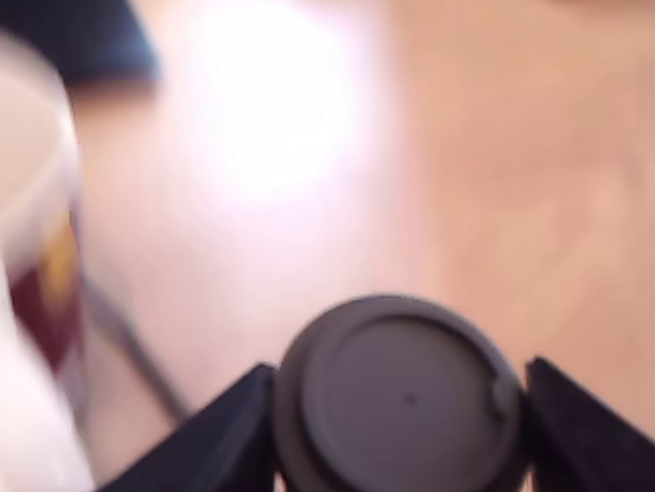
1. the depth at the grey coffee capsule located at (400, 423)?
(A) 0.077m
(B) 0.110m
B
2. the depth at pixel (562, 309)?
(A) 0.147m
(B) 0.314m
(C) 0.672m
B
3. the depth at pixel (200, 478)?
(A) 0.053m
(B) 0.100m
B
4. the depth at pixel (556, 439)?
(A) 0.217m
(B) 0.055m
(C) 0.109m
C
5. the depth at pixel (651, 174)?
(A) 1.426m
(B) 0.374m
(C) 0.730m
B
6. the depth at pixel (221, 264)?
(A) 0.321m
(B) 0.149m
A
